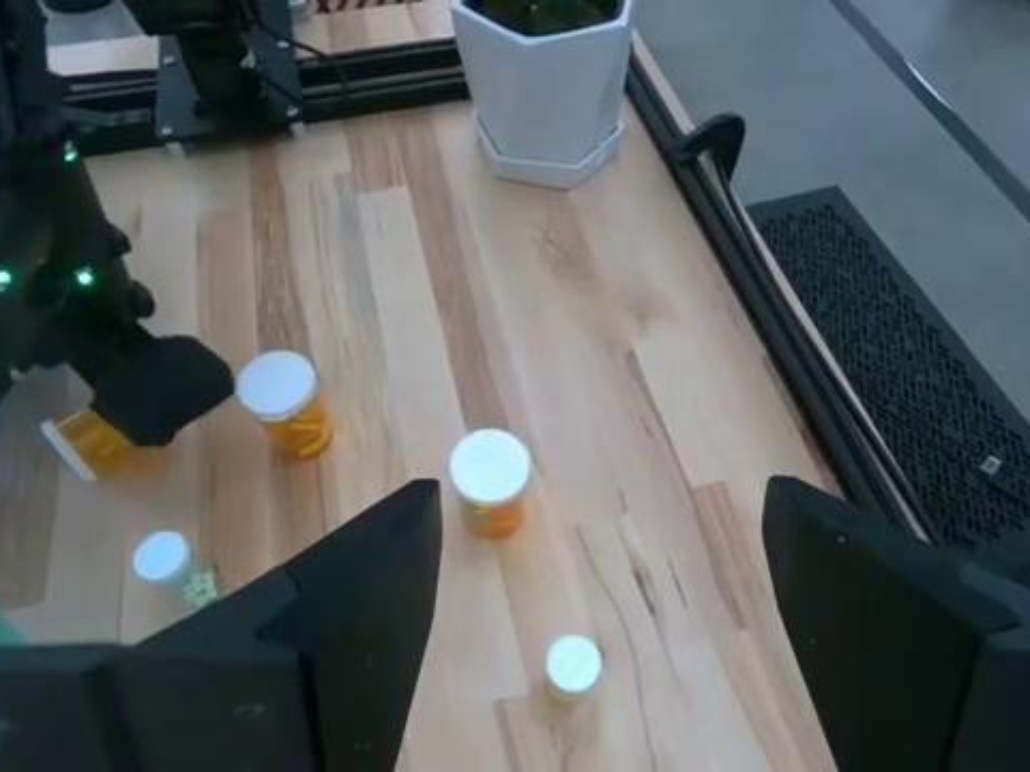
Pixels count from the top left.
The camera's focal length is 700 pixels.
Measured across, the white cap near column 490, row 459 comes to 1.7 inches.
